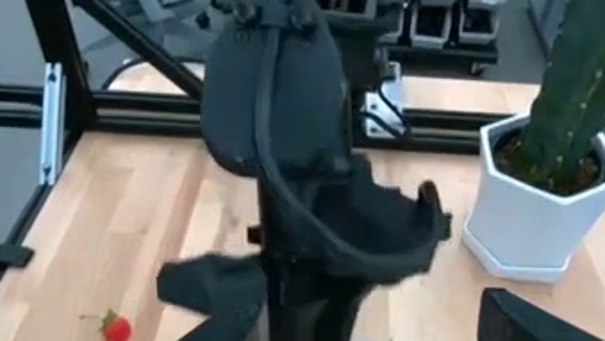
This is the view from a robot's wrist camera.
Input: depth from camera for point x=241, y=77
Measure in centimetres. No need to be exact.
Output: 25 centimeters
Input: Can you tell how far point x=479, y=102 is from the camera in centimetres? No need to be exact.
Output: 87 centimeters
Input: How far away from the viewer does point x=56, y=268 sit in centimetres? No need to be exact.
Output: 63 centimeters
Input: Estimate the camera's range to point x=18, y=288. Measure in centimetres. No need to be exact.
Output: 61 centimeters
